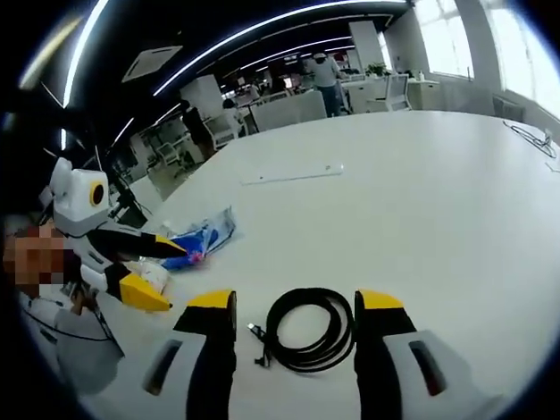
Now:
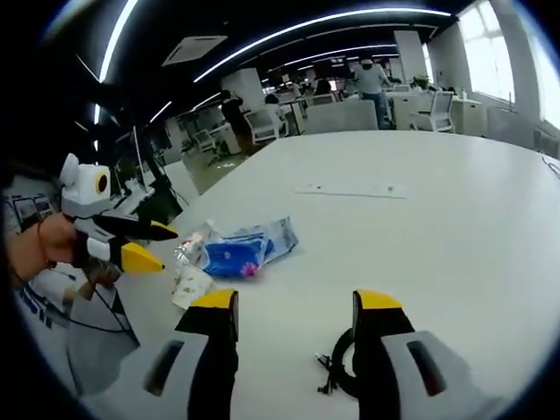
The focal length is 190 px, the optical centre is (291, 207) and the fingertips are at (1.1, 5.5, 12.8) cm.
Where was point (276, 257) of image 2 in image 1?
[219, 244]
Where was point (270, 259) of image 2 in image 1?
[213, 246]
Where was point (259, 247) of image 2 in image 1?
[202, 236]
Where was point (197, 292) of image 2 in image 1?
[156, 284]
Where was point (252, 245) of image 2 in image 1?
[197, 235]
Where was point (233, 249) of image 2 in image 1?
[184, 243]
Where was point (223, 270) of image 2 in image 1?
[175, 262]
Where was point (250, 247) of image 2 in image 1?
[196, 238]
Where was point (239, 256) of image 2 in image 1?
[188, 247]
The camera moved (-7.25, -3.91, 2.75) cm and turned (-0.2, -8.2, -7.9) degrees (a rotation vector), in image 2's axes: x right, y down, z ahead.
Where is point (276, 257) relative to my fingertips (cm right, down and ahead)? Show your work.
In image 1: (219, 244)
Lens distortion: too large to triangulate
Estimated depth ≈ 34.7 cm
Right of the camera ≈ -2.7 cm
Down from the camera ≈ 9.5 cm
From the fingertips = (right, down, depth) − fingertips = (-2.7, 9.5, 34.7) − (1.1, 5.5, 12.8) = (-3.8, 4.0, 21.9) cm
Would closing now pinch that exact spot? no
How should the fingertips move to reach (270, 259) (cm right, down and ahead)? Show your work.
In image 1: (213, 246)
Lens distortion: too large to triangulate
Estimated depth ≈ 34.6 cm
Right of the camera ≈ -4.0 cm
Down from the camera ≈ 9.9 cm
From the fingertips = (right, down, depth) − fingertips = (-4.0, 9.9, 34.6) − (1.1, 5.5, 12.8) = (-5.1, 4.4, 21.8) cm
Would closing now pinch that exact spot? no
